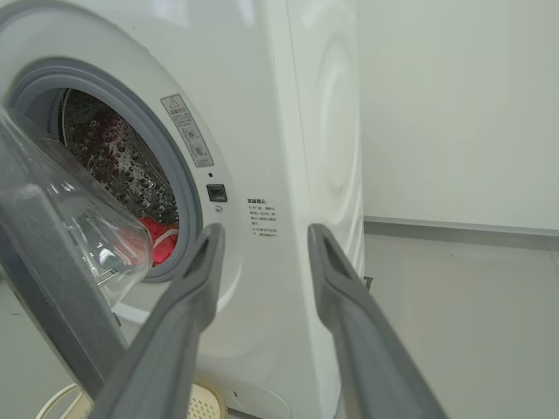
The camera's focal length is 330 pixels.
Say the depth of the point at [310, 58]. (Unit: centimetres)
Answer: Around 33.2 centimetres
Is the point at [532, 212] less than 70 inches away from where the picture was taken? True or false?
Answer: True
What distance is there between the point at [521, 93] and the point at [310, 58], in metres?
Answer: Around 0.611 metres
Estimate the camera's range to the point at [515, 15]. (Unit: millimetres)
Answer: Around 653 millimetres
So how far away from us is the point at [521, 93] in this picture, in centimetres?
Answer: Around 71.5 centimetres
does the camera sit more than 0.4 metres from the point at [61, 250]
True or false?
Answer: False
